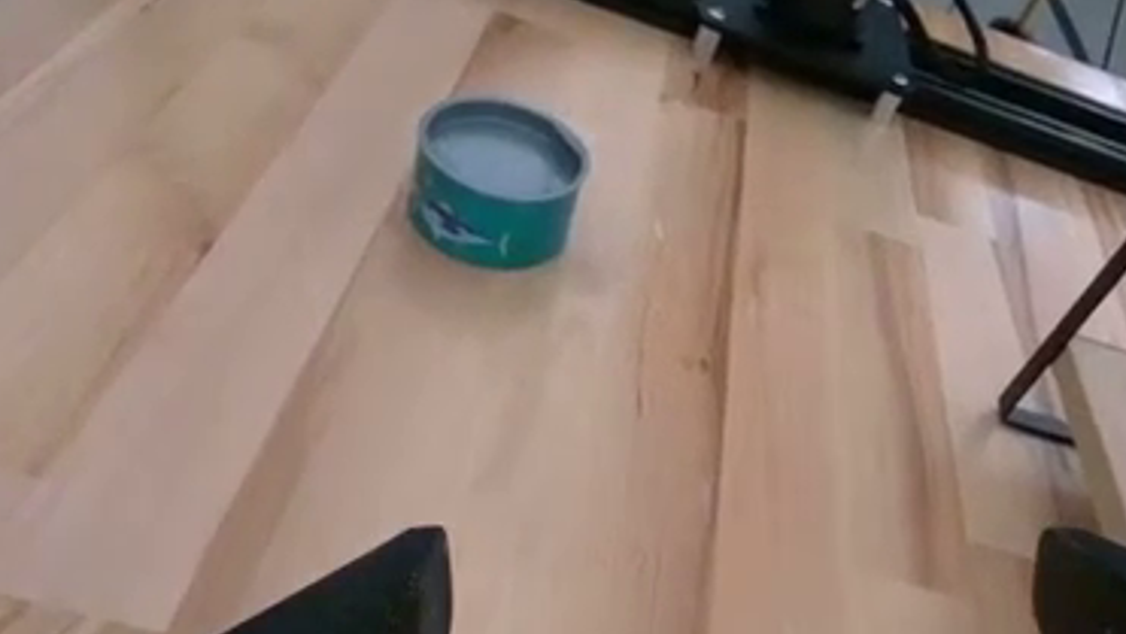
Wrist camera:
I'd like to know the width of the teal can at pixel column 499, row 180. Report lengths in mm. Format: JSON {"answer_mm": 59}
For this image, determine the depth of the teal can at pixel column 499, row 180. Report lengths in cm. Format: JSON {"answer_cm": 36.9}
